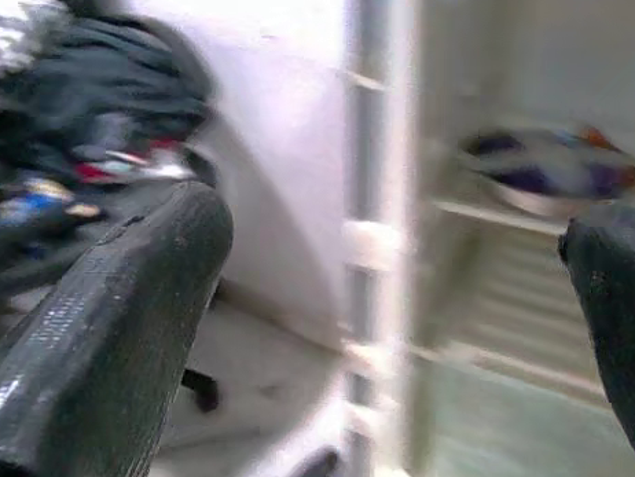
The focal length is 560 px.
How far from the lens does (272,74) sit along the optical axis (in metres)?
0.96

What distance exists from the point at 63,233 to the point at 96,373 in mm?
813

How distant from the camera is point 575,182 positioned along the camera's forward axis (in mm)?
455

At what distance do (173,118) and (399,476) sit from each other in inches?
24.09

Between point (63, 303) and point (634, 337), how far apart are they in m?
0.07

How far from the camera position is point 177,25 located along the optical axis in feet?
3.38

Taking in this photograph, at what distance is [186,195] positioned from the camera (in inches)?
3.73

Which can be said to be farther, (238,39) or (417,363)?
(238,39)

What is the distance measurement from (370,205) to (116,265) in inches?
14.11

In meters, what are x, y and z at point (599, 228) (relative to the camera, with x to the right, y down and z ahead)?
(0.044, -0.001, 0.085)

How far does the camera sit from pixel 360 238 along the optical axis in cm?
43.7

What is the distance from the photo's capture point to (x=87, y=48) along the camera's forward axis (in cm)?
88.6

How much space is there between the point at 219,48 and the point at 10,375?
1.02m

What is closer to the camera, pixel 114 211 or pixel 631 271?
pixel 631 271

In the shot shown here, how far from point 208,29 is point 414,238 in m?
0.70

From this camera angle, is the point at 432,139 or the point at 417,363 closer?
the point at 432,139

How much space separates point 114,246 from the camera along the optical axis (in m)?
0.08

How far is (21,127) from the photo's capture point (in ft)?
2.68

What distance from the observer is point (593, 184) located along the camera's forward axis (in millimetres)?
451

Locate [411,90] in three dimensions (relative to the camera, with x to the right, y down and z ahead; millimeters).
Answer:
(65, -102, 377)

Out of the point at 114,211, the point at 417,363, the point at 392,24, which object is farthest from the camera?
the point at 114,211

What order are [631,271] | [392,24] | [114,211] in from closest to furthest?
[631,271] → [392,24] → [114,211]

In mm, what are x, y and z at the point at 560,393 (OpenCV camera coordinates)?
(224, 143, 515)
